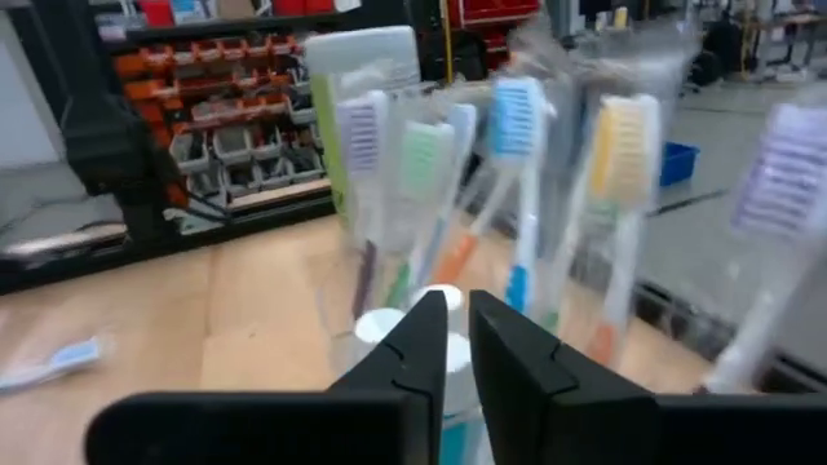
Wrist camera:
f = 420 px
Question: How far forward along the gripper's pointing direction does the toothbrush at column 363, row 150 sit relative to the gripper's fingertips, in inches?
Answer: 11.5 inches

Question: Can you confirm the toothbrush at column 363, row 150 lies to the right of the end effector?
Answer: no

